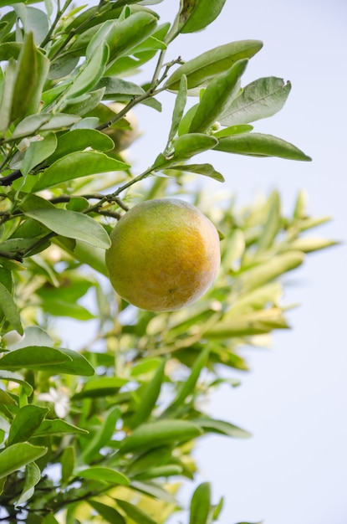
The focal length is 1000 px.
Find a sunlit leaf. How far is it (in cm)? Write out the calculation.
Location: (212, 63)
Edge pixels: (165, 85), (261, 42)
Apparent size = sqrt((261 - 165)^2 + (85 - 42)^2) = 105 px
Physical size: about 6.2 cm
Distance from the camera = focal length * physical size / apparent size = 1000 * 6.2 / 105 = 59.0 cm
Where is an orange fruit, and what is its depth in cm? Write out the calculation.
Location: (163, 254)
Edge pixels: (119, 294), (206, 217)
Apparent size = sqrt((206 - 119)^2 + (294 - 217)^2) = 116 px
Physical size: about 6.9 cm
Distance from the camera = focal length * physical size / apparent size = 1000 * 6.9 / 116 = 59.5 cm
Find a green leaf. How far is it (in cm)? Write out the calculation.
Location: (260, 146)
Edge pixels: (219, 141), (310, 158)
Apparent size = sqrt((310 - 219)^2 + (158 - 141)^2) = 93 px
Physical size: about 5.3 cm
Distance from the camera = focal length * physical size / apparent size = 1000 * 5.3 / 93 = 57.0 cm
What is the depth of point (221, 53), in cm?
58.6
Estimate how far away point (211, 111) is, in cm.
54.9
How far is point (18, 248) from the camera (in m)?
0.574
